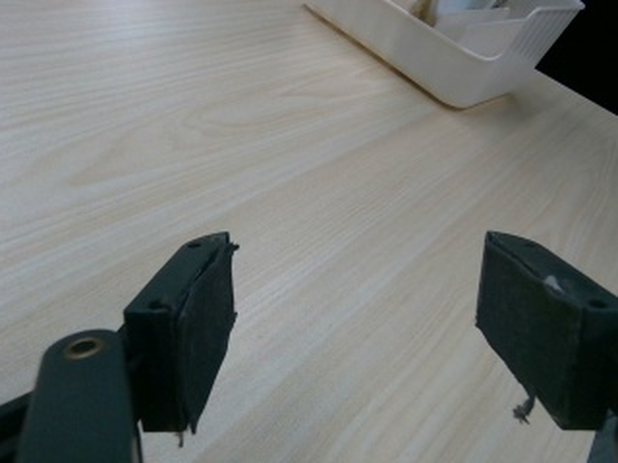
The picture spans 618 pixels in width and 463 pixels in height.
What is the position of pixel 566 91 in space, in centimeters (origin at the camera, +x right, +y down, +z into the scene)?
(30.3, -16.5, 47.9)

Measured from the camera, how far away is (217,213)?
0.212 metres

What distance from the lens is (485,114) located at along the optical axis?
0.377 m

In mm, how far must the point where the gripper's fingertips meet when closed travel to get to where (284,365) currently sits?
74

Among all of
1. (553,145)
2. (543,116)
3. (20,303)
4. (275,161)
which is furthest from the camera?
(543,116)

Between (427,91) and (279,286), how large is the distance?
0.876 ft

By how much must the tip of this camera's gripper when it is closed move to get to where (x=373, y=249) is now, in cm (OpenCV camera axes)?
(2.1, 0.2, 10.9)

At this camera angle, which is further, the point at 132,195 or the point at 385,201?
the point at 385,201

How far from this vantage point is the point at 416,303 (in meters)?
0.205

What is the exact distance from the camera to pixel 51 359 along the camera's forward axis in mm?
64

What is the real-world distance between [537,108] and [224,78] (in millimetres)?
317

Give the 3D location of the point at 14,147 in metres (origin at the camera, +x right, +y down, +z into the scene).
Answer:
(-0.143, -0.041, 0.208)

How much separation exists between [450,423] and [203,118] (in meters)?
0.215

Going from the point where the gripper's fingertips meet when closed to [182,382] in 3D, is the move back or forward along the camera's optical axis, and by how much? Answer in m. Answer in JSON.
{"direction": "back", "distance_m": 0.044}

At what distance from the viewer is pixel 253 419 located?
5.90 inches

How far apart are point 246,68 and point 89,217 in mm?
180

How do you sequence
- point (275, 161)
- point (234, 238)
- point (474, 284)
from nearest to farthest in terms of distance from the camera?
point (234, 238)
point (474, 284)
point (275, 161)

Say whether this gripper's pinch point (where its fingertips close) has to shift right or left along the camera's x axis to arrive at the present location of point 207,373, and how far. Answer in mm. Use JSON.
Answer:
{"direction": "left", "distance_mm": 33}

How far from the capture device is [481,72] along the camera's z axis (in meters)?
0.325

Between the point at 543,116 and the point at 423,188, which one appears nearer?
the point at 423,188

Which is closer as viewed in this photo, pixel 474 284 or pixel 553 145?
pixel 474 284

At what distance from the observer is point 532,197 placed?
11.83 inches

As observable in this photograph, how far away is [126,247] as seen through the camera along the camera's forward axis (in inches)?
7.30

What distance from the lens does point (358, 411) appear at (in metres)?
0.161

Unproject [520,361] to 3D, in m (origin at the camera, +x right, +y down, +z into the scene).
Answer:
(0.044, 0.027, 0.084)

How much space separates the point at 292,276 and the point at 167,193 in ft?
0.250

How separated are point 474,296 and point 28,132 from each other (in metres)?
0.245
